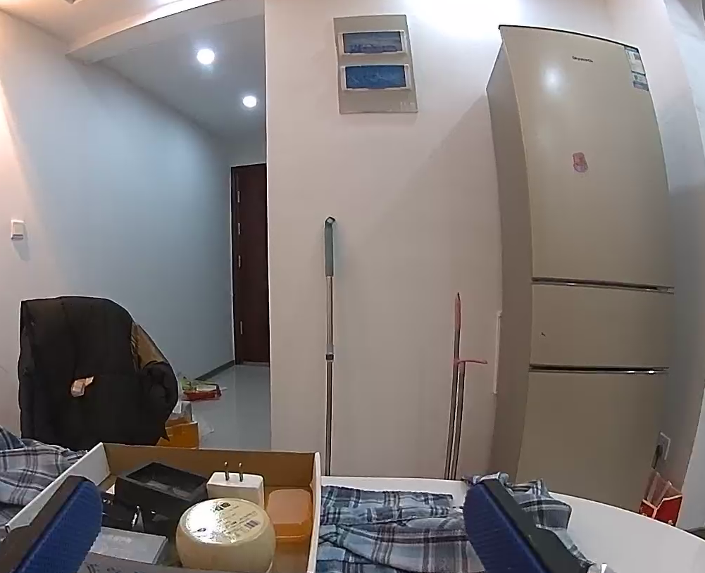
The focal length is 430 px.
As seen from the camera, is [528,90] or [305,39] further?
[305,39]

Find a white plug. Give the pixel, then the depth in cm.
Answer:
(236, 488), 31.3 cm

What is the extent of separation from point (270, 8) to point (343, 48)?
442mm

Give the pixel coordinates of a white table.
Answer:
[655,562]

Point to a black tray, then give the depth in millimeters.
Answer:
[160,484], 296 millimeters

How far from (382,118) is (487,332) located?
0.95 metres

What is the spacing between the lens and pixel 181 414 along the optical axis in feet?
7.14

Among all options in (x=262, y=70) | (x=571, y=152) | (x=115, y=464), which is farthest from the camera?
(x=262, y=70)

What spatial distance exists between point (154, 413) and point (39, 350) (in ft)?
1.64

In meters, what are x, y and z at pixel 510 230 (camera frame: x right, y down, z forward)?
(0.558, -0.208, 1.446)

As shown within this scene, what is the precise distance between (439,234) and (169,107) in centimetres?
272.9

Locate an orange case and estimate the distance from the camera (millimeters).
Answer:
(290, 514), 322 millimeters

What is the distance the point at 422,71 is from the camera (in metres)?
1.67

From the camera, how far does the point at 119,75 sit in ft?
8.15

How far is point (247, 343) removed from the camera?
14.763 ft

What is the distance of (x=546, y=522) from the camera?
295 millimetres

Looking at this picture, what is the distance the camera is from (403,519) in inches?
13.04

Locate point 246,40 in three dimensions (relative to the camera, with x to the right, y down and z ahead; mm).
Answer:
(-578, -1569, 2347)

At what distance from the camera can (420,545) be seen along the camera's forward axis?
0.958 feet

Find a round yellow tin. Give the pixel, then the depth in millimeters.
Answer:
[227, 535], 244 millimeters

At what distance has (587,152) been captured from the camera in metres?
1.13

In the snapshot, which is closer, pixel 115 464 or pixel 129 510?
pixel 129 510
